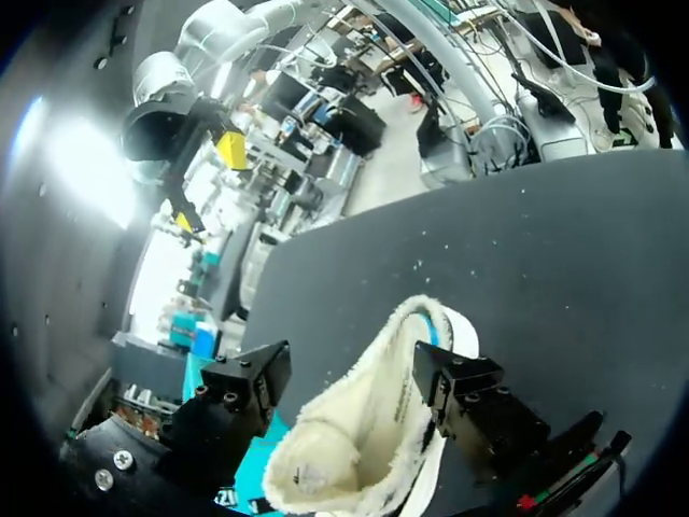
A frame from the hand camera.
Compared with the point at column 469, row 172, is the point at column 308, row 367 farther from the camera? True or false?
False
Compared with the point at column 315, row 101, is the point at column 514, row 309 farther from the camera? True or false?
False
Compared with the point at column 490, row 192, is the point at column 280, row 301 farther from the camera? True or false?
True
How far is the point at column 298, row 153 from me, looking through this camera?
About 210.7 centimetres from the camera.
